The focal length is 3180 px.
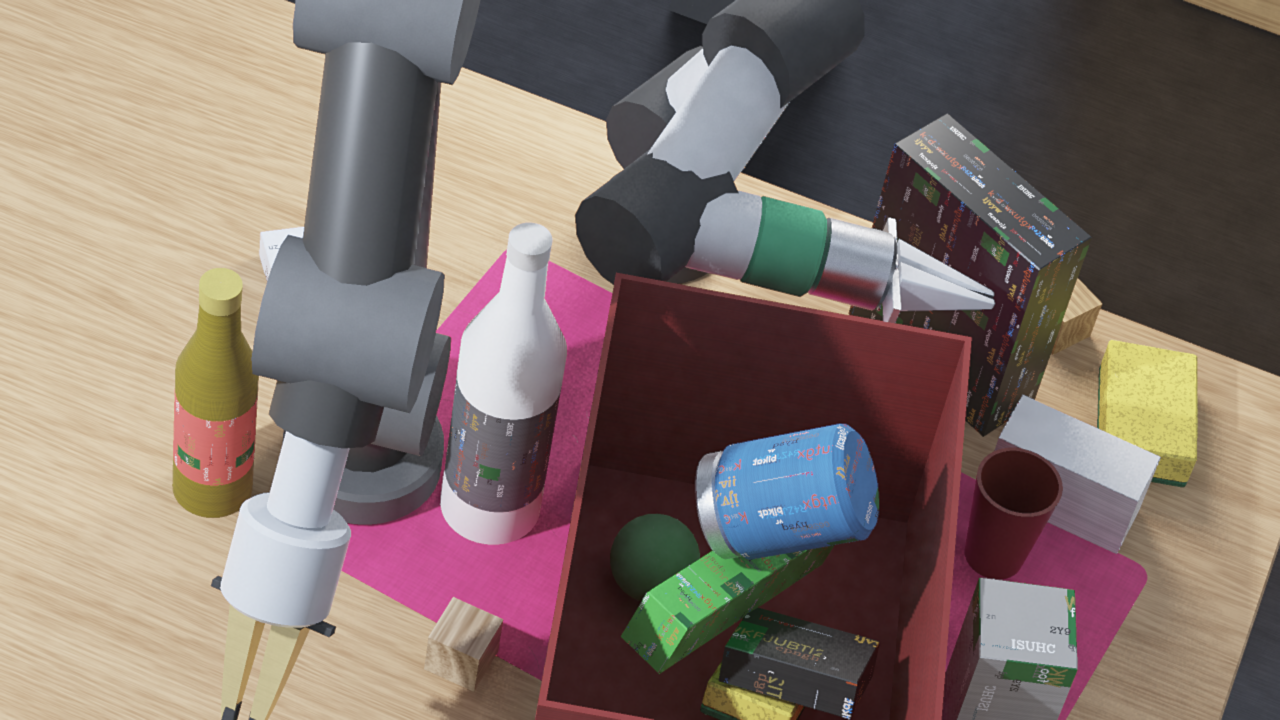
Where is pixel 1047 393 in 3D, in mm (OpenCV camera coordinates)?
(328, 27, 2558)

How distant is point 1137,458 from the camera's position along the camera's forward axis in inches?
95.86

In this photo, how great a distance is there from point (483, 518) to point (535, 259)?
0.876ft

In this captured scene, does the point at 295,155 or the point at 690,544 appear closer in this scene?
the point at 690,544

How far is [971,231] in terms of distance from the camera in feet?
7.904

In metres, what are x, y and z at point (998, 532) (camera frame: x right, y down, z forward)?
(0.268, 0.129, 2.376)

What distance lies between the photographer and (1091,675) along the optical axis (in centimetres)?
238.1

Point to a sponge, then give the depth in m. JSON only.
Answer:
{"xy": [1151, 405], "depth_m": 2.515}

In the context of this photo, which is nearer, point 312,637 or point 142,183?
point 312,637

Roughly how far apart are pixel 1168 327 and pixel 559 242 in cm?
135.4

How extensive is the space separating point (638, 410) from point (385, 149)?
49.0cm

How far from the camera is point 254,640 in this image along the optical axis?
2.084 m

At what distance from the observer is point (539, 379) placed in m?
2.251

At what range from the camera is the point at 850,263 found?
2331mm

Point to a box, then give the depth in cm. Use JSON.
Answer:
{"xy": [799, 662], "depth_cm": 219.9}

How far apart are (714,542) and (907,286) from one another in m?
0.281

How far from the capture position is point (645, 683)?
2.321m

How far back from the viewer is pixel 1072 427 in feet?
8.027

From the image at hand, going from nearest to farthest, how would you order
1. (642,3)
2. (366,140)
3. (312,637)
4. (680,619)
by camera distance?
(366,140) → (680,619) → (312,637) → (642,3)
